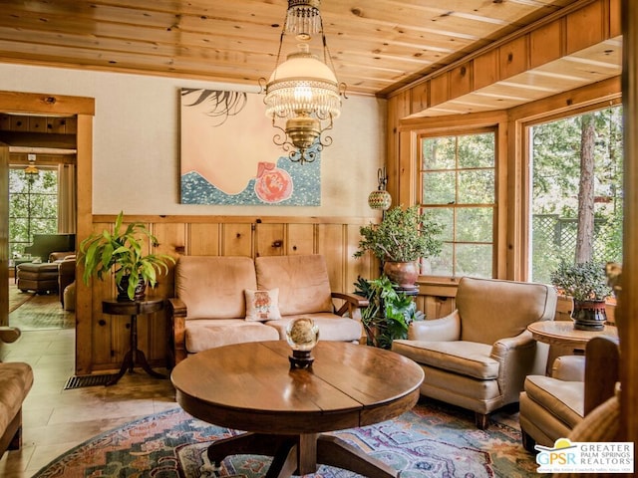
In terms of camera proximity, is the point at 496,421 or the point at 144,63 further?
the point at 144,63

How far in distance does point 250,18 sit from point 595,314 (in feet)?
8.99

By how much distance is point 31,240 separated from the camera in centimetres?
1073

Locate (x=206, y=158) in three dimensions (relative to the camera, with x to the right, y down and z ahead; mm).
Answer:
(-979, -701, 4336)

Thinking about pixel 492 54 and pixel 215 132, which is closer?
pixel 492 54

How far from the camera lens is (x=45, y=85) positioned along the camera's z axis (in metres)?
3.98

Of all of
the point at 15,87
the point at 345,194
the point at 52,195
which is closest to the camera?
the point at 15,87

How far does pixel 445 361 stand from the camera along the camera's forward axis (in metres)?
3.11

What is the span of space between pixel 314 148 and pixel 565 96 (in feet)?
6.97

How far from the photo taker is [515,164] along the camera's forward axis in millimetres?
4141

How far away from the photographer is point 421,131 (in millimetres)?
4730

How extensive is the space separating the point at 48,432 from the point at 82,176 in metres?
2.06

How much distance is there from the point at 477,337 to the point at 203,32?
2.88m

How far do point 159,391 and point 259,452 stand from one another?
150 cm

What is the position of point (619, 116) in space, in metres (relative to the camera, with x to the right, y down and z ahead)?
(2.02, -0.83, 3.34)

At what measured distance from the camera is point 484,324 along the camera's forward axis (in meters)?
3.56

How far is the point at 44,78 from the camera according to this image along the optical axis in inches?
157

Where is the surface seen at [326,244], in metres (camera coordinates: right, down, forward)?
(0.07, 0.05, 4.76)

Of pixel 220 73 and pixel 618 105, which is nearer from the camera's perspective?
pixel 618 105

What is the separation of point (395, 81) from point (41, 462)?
3.87 m

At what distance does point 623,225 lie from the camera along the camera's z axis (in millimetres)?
608

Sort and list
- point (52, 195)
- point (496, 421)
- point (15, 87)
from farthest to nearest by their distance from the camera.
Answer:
point (52, 195) > point (15, 87) > point (496, 421)

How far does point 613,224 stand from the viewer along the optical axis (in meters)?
3.37
